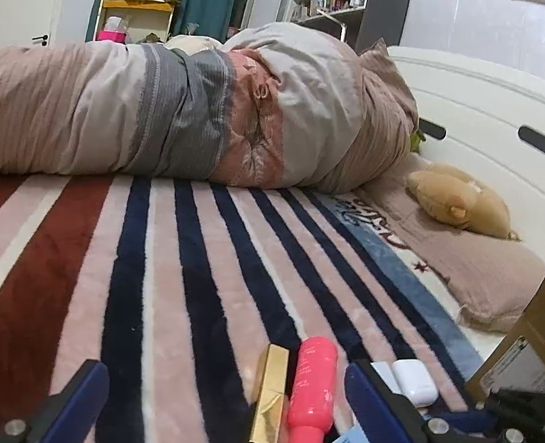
the point at (207, 217)/the point at (24, 285) closer to camera:
the point at (24, 285)
camera range to the point at (0, 138):
308 millimetres
Euclidean distance the point at (303, 384) to the point at (0, 138):
495 millimetres
closer to camera (the point at (303, 384) vs the point at (41, 117)):
the point at (303, 384)
